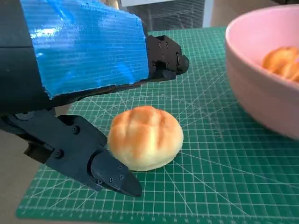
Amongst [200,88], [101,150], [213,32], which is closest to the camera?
[101,150]

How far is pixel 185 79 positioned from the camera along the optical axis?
0.30m

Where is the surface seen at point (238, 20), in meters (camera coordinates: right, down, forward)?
(0.107, -0.112, 0.217)

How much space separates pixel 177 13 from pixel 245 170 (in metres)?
1.30

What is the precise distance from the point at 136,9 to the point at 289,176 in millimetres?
1352

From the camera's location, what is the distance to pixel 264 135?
0.21 m

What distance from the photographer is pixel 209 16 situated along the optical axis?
1.21 m

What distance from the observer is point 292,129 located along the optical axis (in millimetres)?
153

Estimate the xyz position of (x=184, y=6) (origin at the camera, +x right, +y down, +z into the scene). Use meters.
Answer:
(0.237, -0.704, 1.201)

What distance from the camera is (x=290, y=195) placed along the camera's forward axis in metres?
0.16

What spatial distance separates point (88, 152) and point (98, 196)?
114 mm

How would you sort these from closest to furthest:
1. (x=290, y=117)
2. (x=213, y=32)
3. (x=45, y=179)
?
(x=290, y=117)
(x=45, y=179)
(x=213, y=32)

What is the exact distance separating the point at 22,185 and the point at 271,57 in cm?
32.1

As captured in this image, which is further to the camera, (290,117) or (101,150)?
(290,117)

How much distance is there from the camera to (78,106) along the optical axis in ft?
0.92

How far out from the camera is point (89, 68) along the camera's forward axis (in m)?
0.06

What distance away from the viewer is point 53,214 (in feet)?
0.56

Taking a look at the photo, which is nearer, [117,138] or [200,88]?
[117,138]

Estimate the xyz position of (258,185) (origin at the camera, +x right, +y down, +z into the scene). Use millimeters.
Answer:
(103, 69, 172)

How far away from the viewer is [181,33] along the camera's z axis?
0.44 metres

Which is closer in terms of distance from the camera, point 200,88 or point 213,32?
point 200,88

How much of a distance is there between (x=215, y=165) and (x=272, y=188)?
52 mm
